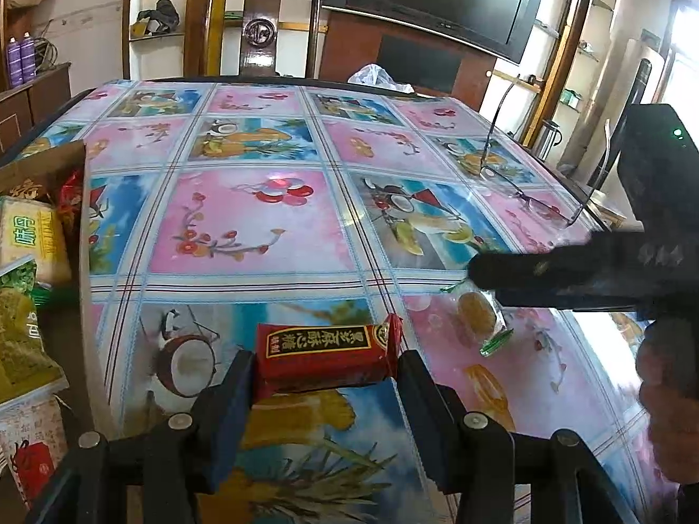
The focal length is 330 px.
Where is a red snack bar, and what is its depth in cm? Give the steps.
Location: (327, 358)
Edge pixels: (257, 362), (398, 350)
Size in the image = sqrt((398 - 257)^2 + (362 - 350)^2) = 142 px
Real size ≈ 5.1 cm
Distance from the camera = focal length * real size / size in the image = 330 * 5.1 / 142 = 11.9 cm
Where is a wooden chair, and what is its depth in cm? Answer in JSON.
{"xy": [261, 31], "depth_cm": 84.3}
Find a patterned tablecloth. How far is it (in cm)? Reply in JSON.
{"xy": [250, 233], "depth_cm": 21.4}
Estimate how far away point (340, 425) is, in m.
0.13
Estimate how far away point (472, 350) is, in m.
0.17
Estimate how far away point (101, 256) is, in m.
0.18
